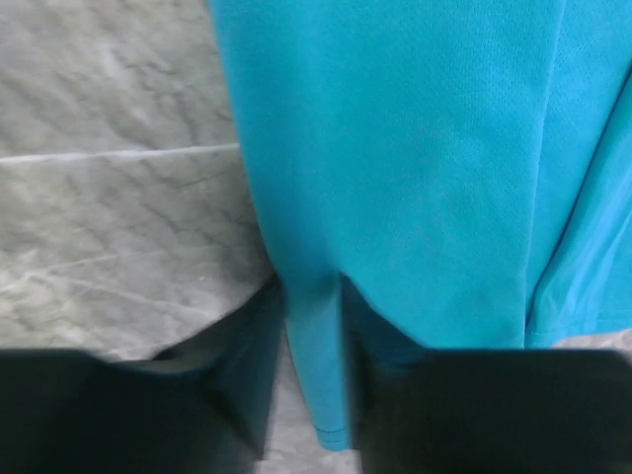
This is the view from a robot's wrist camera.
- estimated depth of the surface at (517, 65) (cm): 13
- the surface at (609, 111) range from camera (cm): 16
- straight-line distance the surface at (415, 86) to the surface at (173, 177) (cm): 8
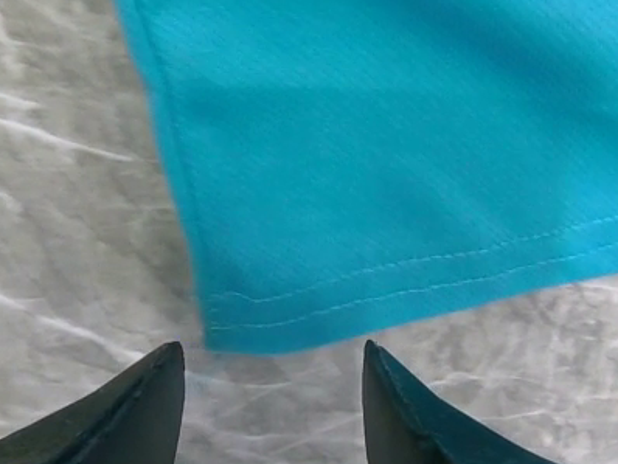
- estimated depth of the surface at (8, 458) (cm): 8
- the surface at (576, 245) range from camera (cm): 16
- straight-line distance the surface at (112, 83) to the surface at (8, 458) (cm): 8
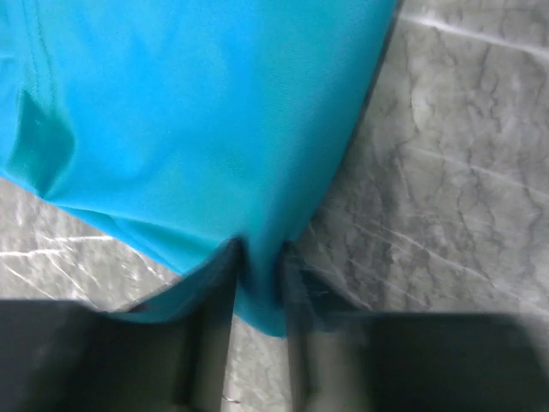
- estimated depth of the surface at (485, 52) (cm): 11
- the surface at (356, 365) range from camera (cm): 3
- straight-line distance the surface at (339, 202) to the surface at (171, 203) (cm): 8
